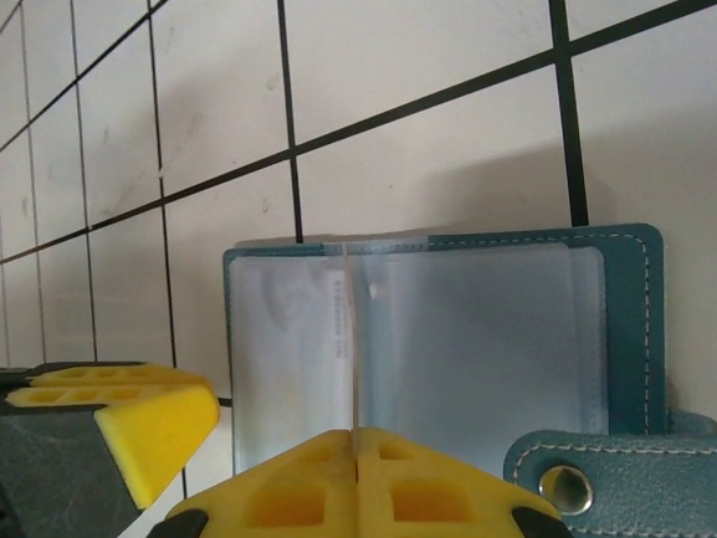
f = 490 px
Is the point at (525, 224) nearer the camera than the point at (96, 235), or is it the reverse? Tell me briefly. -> The point at (525, 224) sits closer.
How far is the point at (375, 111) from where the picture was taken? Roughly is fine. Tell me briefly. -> That's 16 centimetres.
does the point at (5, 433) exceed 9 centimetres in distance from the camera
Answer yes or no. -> Yes.
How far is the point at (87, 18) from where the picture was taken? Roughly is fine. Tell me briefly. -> I'd say 31 centimetres.
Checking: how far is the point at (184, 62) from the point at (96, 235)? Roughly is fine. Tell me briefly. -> About 13 centimetres.
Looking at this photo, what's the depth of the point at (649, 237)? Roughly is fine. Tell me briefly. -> Approximately 11 centimetres.
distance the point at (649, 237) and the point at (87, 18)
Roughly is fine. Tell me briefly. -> 34 centimetres
